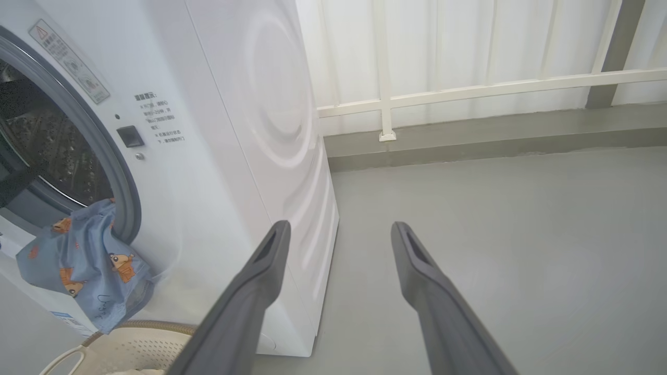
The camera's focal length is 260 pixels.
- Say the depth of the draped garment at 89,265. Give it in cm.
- 35.5 centimetres
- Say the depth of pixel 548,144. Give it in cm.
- 97.2 centimetres
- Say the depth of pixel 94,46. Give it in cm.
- 20.3 centimetres
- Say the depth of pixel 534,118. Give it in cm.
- 110.8 centimetres
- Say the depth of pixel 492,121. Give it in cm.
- 116.0 centimetres
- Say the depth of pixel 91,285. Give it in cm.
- 36.3 centimetres
